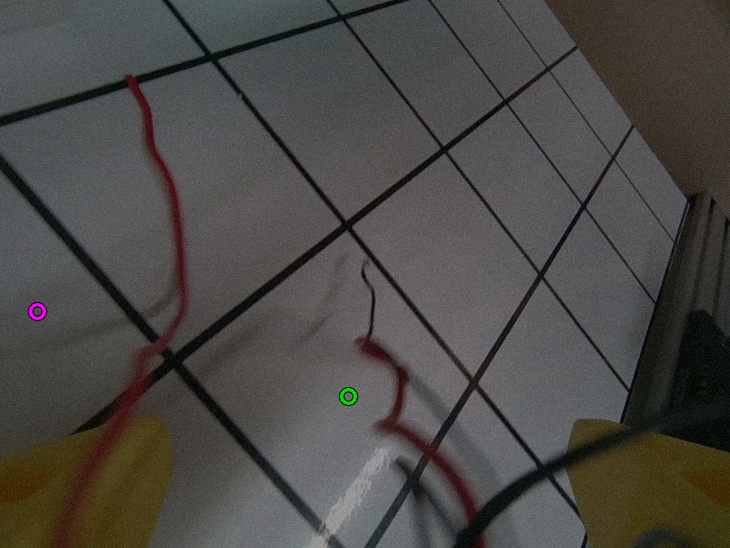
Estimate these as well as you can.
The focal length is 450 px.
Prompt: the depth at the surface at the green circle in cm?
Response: 18.6 cm.

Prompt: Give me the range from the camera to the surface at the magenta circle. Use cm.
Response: 13.9 cm.

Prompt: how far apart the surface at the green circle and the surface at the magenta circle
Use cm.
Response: 11.3 cm.

